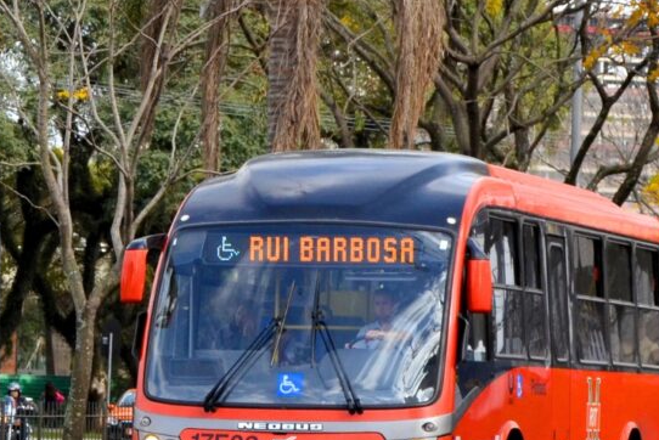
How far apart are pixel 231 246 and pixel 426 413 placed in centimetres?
214

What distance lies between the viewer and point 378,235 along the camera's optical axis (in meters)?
17.3

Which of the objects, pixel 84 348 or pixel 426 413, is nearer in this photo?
pixel 426 413

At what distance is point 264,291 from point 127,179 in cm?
558

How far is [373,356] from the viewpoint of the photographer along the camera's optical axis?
16.9 metres

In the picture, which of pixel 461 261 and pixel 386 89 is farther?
pixel 386 89

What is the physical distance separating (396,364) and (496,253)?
1960mm

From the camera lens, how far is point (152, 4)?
23.0m

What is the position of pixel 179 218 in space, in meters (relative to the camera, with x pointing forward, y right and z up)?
(17.99, -1.23, 0.01)

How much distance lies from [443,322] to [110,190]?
40923 millimetres

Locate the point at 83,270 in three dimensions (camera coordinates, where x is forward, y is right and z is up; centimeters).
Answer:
(6257, -698, -144)

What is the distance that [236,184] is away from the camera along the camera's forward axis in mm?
17986

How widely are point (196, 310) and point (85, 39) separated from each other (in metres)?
28.2

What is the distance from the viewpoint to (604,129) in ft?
212

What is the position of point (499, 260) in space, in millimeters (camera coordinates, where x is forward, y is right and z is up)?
(18481, 1434, -344)

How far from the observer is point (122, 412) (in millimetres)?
41988

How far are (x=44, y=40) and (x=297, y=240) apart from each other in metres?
4.49

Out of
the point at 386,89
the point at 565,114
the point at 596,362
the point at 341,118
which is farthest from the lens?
the point at 565,114

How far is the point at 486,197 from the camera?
59.2ft

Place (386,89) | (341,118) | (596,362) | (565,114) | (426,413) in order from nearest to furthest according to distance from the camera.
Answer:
1. (426,413)
2. (596,362)
3. (341,118)
4. (386,89)
5. (565,114)

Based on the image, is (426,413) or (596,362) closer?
(426,413)

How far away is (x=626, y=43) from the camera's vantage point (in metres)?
31.7

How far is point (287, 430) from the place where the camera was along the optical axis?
16727 mm
